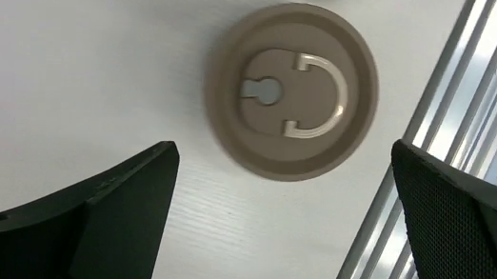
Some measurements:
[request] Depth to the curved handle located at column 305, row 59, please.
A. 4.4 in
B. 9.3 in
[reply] B.
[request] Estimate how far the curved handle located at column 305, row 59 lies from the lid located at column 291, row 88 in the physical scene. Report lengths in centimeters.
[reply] 2.0 cm.
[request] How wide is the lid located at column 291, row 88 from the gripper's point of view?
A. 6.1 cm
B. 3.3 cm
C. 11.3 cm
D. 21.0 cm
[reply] C.
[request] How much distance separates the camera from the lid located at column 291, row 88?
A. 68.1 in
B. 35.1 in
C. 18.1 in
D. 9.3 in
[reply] D.
